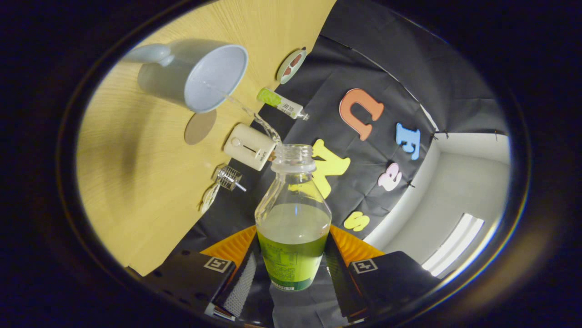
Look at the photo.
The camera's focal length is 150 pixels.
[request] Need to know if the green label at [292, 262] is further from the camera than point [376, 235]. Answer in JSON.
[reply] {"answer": false}
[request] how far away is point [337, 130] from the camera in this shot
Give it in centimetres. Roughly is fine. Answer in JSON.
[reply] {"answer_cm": 77}
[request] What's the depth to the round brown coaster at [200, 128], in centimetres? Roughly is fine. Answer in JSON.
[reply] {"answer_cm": 30}
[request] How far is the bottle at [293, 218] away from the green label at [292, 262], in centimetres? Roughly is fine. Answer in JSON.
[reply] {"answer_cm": 5}
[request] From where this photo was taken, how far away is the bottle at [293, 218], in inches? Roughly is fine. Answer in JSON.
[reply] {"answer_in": 4}
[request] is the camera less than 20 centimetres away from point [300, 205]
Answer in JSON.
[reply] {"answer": true}
